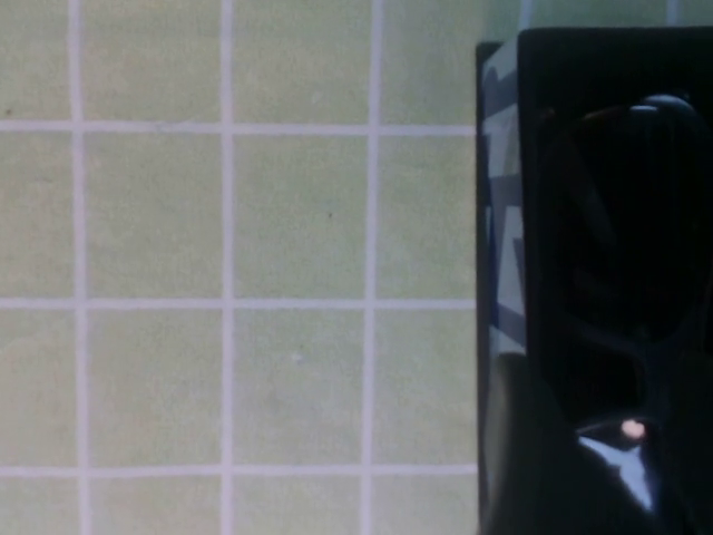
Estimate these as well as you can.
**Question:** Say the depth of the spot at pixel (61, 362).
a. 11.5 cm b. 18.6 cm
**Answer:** b

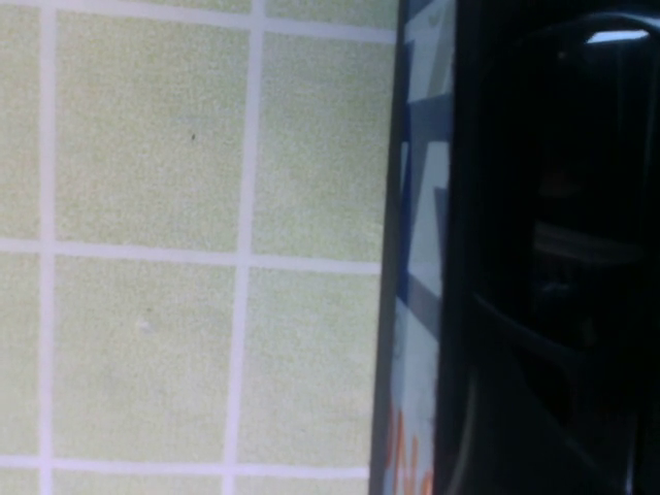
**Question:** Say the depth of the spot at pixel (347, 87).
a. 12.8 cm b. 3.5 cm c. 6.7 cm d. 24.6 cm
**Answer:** a

